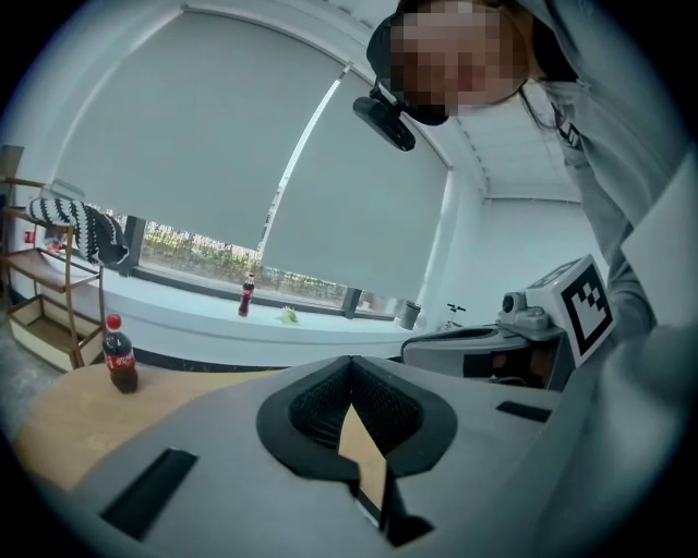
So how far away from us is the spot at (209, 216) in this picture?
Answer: 29.6 inches
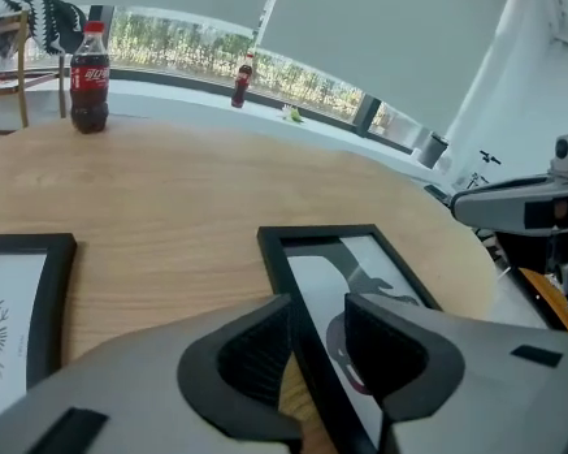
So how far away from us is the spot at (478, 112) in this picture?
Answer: 41.9 inches
